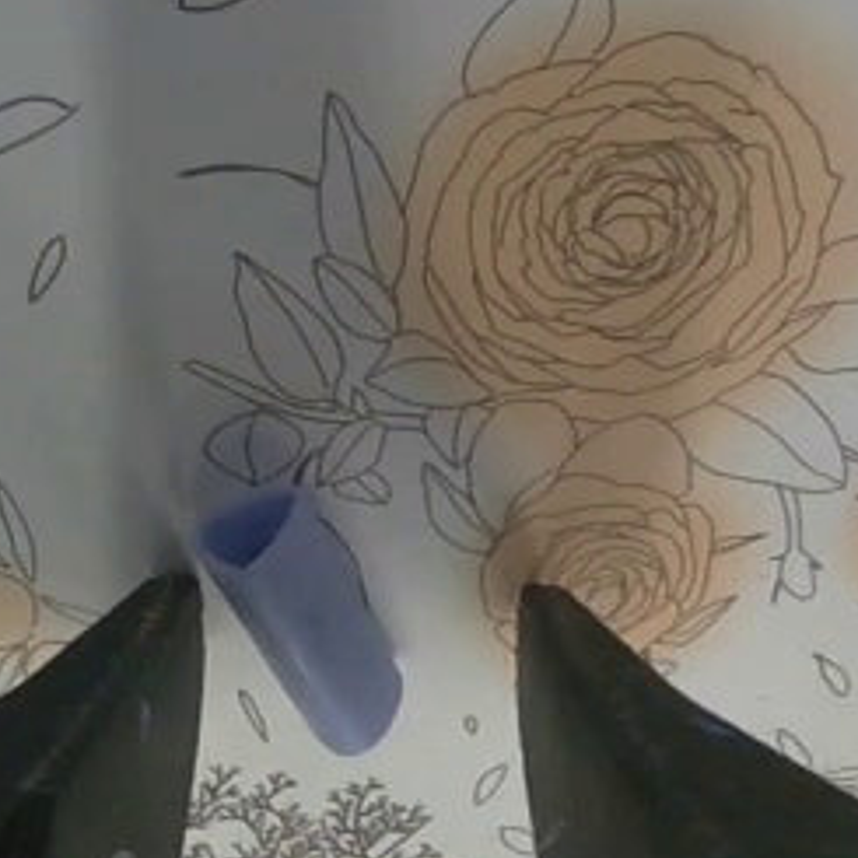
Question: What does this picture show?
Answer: Two dark gripper jaws are on either side of a small blue-purple hollow object, lying on a pale surface printed with line-drawn flowers, leaves and orange-tinted blooms.

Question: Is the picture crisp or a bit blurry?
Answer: A bit blurry

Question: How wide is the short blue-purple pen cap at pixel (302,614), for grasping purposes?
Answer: I'd put it at 13 millimetres.

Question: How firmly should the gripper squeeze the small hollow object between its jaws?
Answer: Gently, to avoid crushing it

